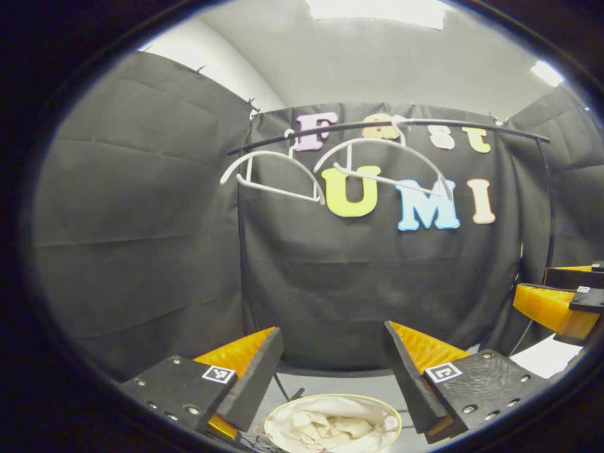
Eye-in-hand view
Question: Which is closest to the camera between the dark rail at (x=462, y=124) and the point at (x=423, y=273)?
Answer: The dark rail at (x=462, y=124).

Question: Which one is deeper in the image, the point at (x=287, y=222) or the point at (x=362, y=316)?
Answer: The point at (x=287, y=222).

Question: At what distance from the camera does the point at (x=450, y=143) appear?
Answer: 83.8 cm.

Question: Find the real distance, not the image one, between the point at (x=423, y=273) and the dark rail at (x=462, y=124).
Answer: 75.7 cm.

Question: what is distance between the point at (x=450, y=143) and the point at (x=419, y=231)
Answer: 66.4 cm.

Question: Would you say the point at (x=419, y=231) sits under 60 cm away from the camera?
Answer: No.

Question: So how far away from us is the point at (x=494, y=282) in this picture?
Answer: 61.7 cm.

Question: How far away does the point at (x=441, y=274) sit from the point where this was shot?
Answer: 75.7 cm.

